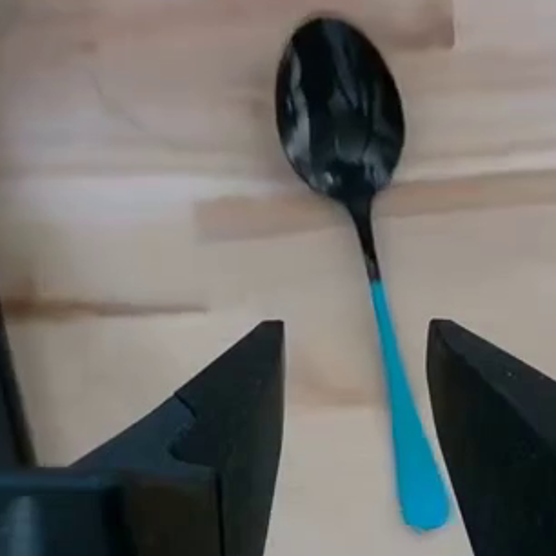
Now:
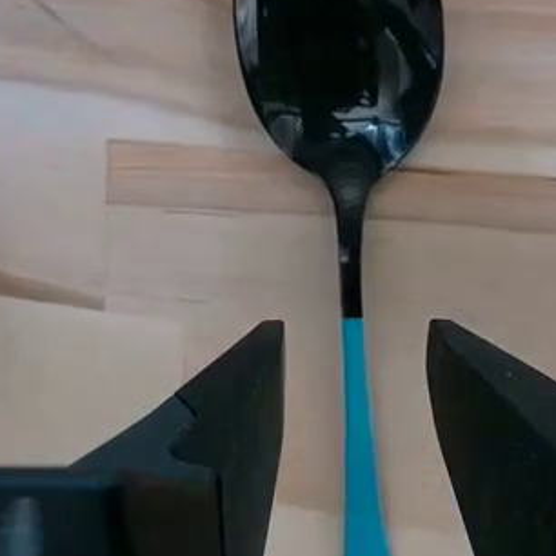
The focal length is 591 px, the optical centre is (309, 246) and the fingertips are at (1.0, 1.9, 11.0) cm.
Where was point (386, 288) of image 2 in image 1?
[392, 260]
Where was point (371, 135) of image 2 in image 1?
[364, 169]
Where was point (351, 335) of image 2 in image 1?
[376, 292]
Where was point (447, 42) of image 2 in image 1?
[403, 107]
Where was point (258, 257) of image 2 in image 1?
[306, 257]
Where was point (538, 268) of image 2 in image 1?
[478, 230]
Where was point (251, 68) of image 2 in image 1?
[291, 139]
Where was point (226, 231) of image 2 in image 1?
[282, 245]
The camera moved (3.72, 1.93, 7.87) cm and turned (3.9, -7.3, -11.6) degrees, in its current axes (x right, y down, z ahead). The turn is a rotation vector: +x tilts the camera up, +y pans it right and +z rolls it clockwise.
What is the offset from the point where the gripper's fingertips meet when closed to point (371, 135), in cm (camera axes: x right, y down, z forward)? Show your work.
Same point in image 1: (364, 169)
Lens distortion: small
With the camera's turn undone = (364, 169) rotated by (-3.9, 7.3, 11.6) degrees = (451, 229)
Shift in y = 229 - 135 = 94 px
Pixels from centre = 229 - 246 = -17 px
Depth = (focal length * move down - pixels from centre * move ahead) / shift = (591 * 1.93 - (-17) * 7.87) / 94 = (1140.63 - (-133.79)) / 94 = 1274.42 / 94 = 13.6 cm
Right of the camera = (x - centre x) * depth / focal length = (371 - 309) * 13.6 / 591 = 1.4 cm
Down from the camera = (y - centre y) * depth / focal length = (135 - 246) * 13.6 / 591 = -2.6 cm
From the fingertips = (right, down, depth) - fingertips = (1.4, -2.6, 13.6) - (1.0, 1.9, 11.0) = (0.4, -4.5, 2.6) cm
Would the fingertips close on that exact spot? no
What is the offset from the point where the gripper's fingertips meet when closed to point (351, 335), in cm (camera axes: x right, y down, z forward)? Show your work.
Same point in image 1: (376, 292)
Lens distortion: small
With the camera's turn undone = (376, 292) rotated by (-3.9, 7.3, 11.6) degrees = (439, 355)
Shift in x = 439 - 351 = 88 px
Pixels from centre = 439 - 309 = 130 px
Depth = (focal length * move right - pixels from centre * move ahead) / shift = (591 * 3.72 - 130 * 7.87) / 88 = (2198.52 - 1023.1) / 88 = 1175.42 / 88 = 13.4 cm
Right of the camera = (x - centre x) * depth / focal length = (351 - 309) * 13.4 / 591 = 1.0 cm
Down from the camera = (y - centre y) * depth / focal length = (335 - 246) * 13.4 / 591 = 2.0 cm
From the fingertips = (right, down, depth) - fingertips = (1.0, 2.0, 13.4) - (1.0, 1.9, 11.0) = (0.0, 0.1, 2.4) cm
Would the fingertips close on that exact spot? no
